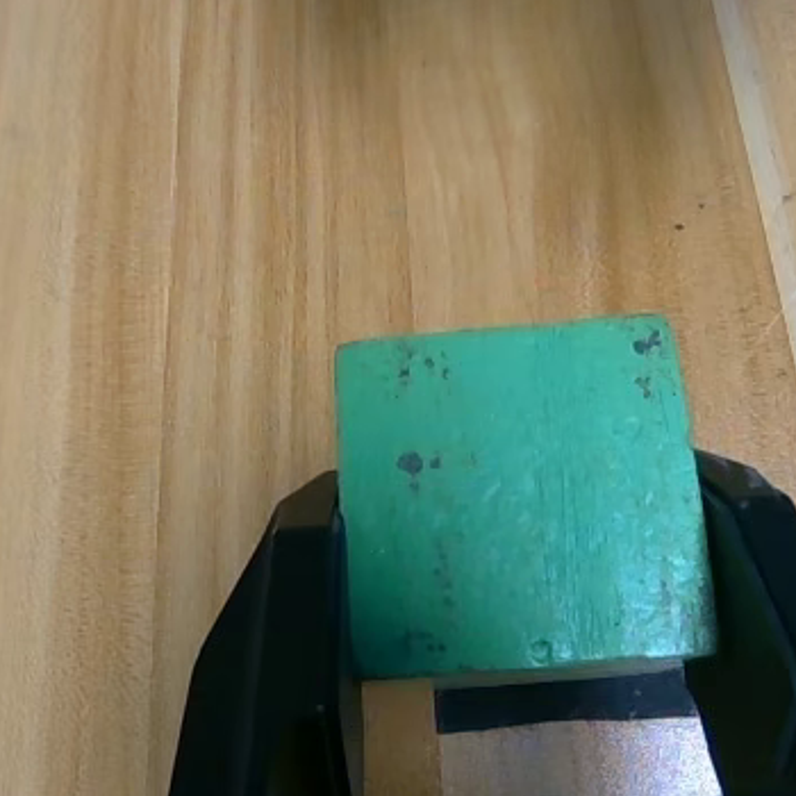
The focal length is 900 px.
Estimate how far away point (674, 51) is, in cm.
22.6
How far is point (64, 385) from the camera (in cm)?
21.3
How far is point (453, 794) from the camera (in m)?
0.171
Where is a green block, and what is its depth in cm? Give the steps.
Position in the image: (521, 506)
Edge pixels: (344, 519), (697, 488)
Apparent span = √((697 − 344)² + (519 − 488)²) = 354 px
Physical span ≈ 4.0 cm
Depth = focal length × physical span ÷ apparent span = 900 × 4.0 ÷ 354 = 10.2 cm
